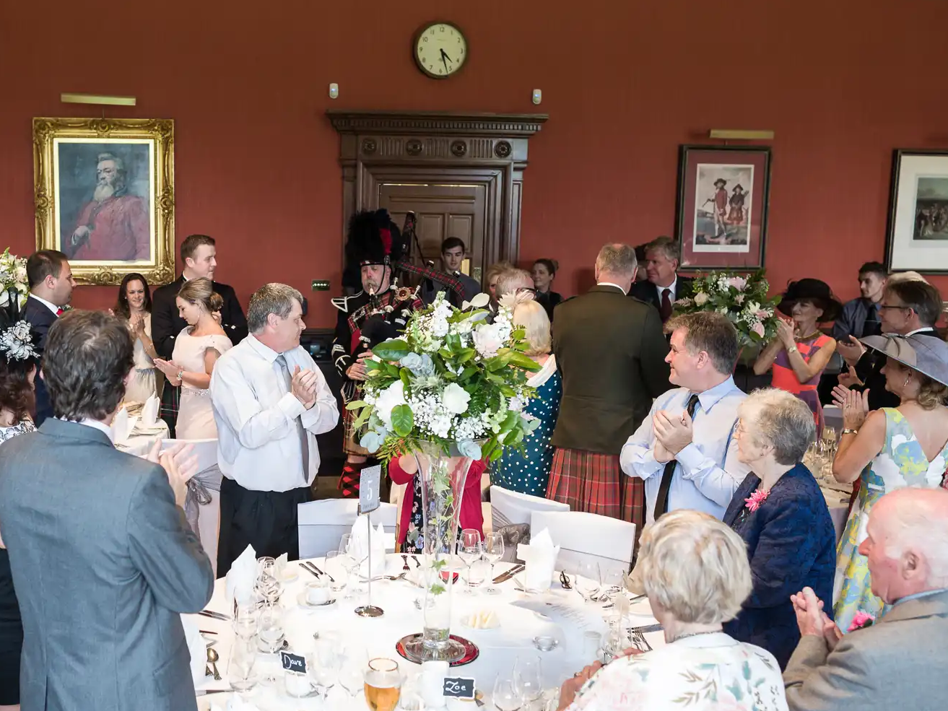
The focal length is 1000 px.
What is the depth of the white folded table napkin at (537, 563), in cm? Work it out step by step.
Endpoints: (535, 534), (545, 591)
Physical span: about 19.0 cm
Span in pixels = sqrt((545 - 535)^2 + (591 - 534)^2) = 58 px
Depth = focal length * physical span / span in pixels = 1000 * 19.0 / 58 = 327.6 cm
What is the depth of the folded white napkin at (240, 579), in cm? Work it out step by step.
Endpoints: (251, 545), (234, 606)
Physical span: about 18.9 cm
Span in pixels = sqrt((251 - 234)^2 + (606 - 545)^2) = 63 px
Depth = focal length * physical span / span in pixels = 1000 * 18.9 / 63 = 300.0 cm
